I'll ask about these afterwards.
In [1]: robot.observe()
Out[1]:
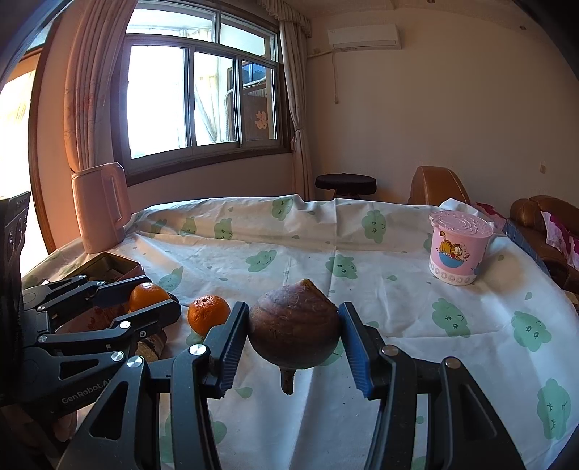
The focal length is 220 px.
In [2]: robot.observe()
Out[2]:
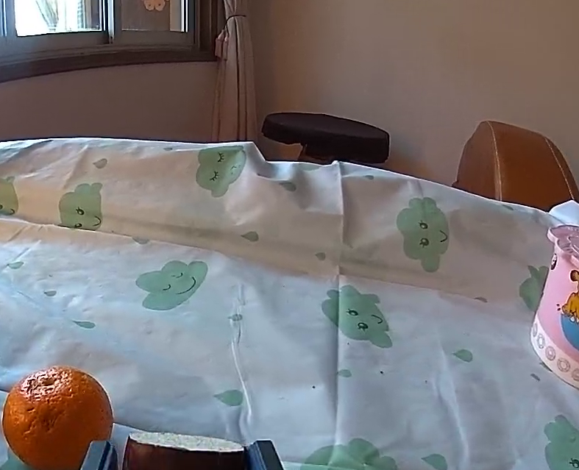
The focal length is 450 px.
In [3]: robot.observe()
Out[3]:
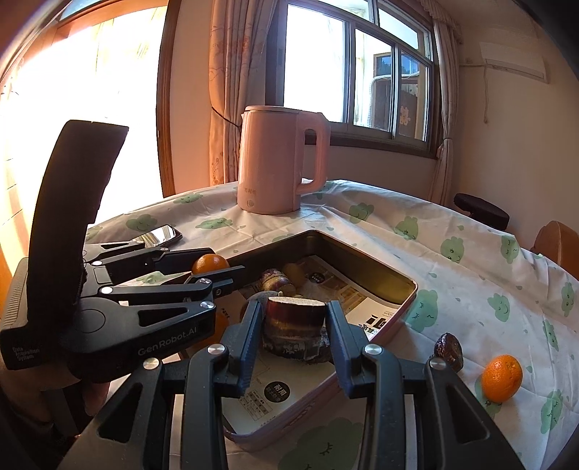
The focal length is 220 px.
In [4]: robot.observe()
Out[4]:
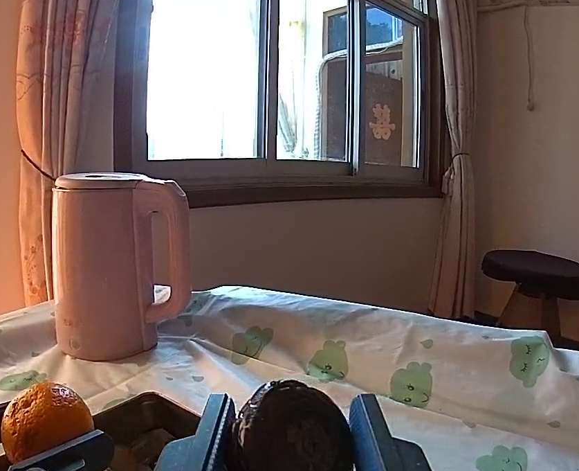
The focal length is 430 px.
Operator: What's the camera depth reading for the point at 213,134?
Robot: 4.9 ft
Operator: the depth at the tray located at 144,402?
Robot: 1.0 ft
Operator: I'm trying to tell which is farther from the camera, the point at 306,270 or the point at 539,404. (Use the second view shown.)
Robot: The point at 306,270
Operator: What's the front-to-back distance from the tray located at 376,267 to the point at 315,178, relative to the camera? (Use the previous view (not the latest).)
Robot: 0.6 ft
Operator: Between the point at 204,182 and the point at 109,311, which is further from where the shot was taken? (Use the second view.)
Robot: The point at 204,182
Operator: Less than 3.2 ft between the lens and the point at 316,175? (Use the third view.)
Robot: Yep
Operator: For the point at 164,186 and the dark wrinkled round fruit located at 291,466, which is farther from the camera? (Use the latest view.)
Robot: The point at 164,186
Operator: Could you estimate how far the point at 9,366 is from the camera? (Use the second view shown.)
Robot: 0.6 ft
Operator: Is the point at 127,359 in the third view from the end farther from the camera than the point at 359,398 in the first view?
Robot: Yep
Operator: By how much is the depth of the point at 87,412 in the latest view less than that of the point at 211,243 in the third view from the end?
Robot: 0.6 ft
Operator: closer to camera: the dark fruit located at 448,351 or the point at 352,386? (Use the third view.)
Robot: The point at 352,386
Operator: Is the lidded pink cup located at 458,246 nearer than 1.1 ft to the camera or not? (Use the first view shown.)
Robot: Yep
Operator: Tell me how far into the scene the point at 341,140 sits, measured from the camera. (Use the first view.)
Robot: 7.4 ft
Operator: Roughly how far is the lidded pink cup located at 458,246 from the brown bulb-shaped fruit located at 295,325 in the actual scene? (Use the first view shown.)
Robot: 0.8 ft
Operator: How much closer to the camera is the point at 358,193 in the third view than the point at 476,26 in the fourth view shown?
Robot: 5.8 ft
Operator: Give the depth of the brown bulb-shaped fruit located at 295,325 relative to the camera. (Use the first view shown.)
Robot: 0.3 ft
